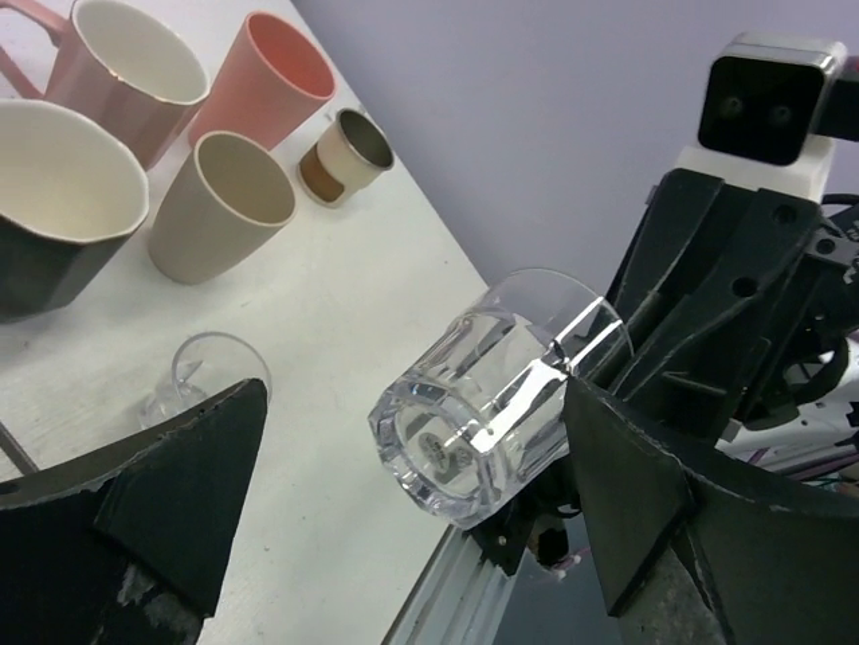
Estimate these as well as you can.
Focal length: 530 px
Q: Which side edge of the image, left or right, would the beige cup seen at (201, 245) reach if pushed sideways along the longest route out?
Options: left | right
A: right
Q: Would lifting the black mug straight up in the picture leave it on the left side of the image?
Options: no | yes
A: yes
Q: If the beige cup gets towed away from the middle of the image, which side goes first, right or left?
Options: right | left
A: left
Q: Which image direction, right or left, takes a centred tool toward the black mug?
Options: right | left
A: left
